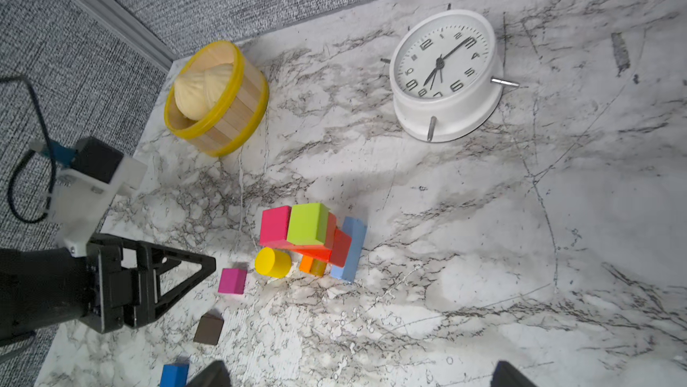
The green cube at (x=306, y=233) less wide than 2 cm? no
Need the closer of the yellow cylinder at (x=272, y=261) and the green cube at (x=306, y=233) to the camera. the green cube
What's the distance to the white alarm clock at (x=446, y=63) from the camera position? 26.7 cm
From the camera, how far is the pink cube at (x=274, y=226)? 23.6 cm
